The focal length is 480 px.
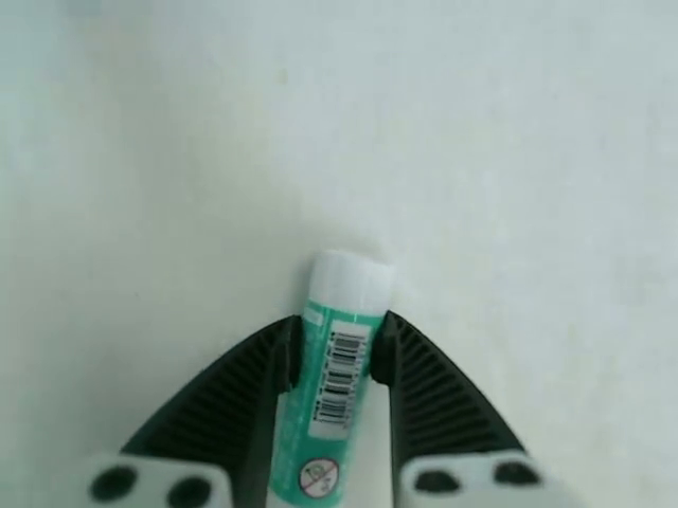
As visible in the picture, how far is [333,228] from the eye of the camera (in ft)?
0.471

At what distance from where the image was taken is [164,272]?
5.89 inches

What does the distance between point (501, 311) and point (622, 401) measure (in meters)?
0.042

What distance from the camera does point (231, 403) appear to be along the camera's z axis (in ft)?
0.329

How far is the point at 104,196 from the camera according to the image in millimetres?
150

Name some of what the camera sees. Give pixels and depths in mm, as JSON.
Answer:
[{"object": "bare white table", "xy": [510, 137], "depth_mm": 136}, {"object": "glue stick", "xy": [337, 366], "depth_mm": 129}, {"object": "white cap", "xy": [351, 279], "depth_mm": 131}]

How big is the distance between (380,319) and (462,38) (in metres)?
0.082

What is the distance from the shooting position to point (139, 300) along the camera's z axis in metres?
0.151

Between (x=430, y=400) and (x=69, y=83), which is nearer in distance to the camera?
(x=430, y=400)

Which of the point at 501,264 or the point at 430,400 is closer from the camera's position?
the point at 430,400

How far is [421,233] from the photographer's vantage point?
0.141 meters

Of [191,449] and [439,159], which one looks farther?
[439,159]

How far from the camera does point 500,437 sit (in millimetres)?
91

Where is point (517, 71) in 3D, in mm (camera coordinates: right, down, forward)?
(47, -51, 134)

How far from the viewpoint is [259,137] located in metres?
0.144

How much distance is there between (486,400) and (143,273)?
4.28 inches

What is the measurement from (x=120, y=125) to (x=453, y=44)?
103mm

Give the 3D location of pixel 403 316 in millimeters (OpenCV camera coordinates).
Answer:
(16, 19, 142)
